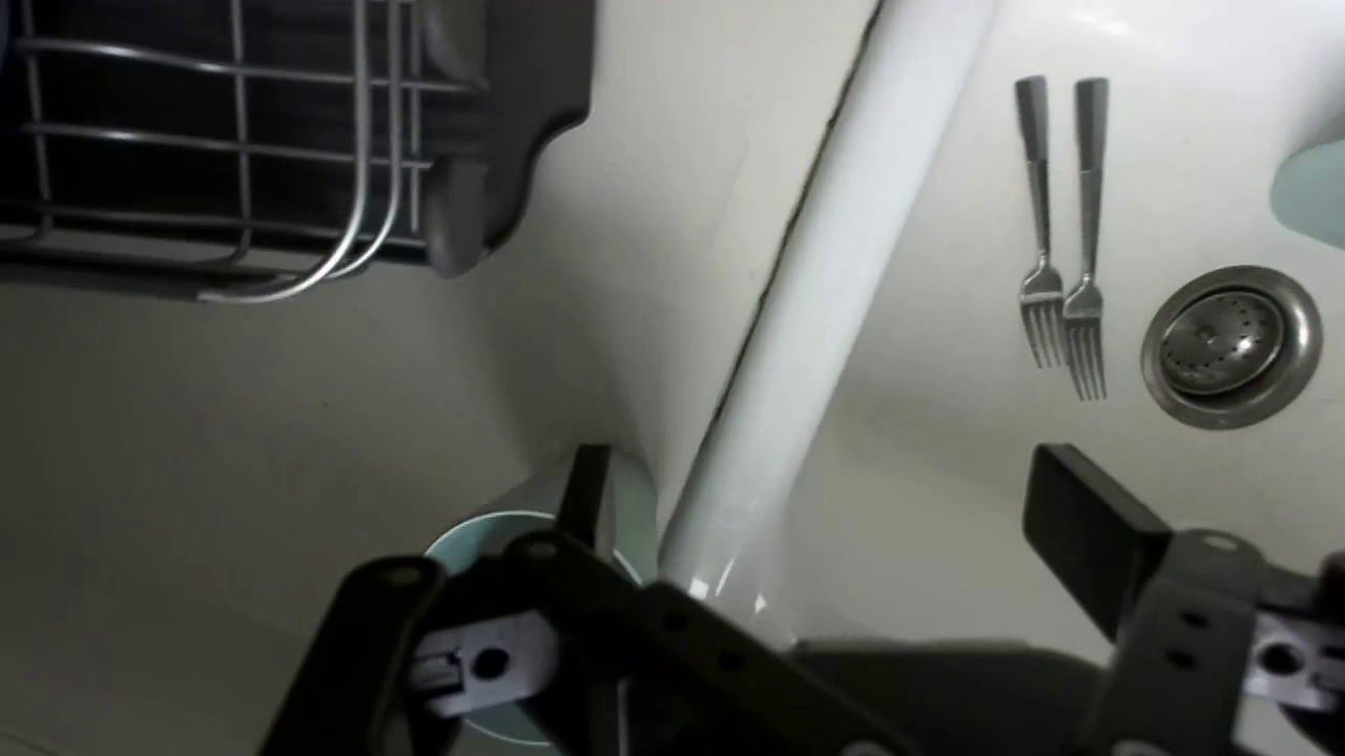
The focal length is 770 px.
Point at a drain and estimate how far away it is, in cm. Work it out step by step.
Position in the image: (1223, 341)
Opposite edges: (1230, 268), (1230, 427)
Apparent size = 427 - 268 = 159 px
True size ≈ 11.1 cm
Depth = focal length · true size / apparent size = 770 · 11.1 / 159 = 53.8 cm
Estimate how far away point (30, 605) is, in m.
0.393
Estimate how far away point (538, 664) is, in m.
0.116
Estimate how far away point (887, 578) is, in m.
0.521
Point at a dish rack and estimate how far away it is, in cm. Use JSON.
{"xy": [243, 135], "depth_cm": 31.3}
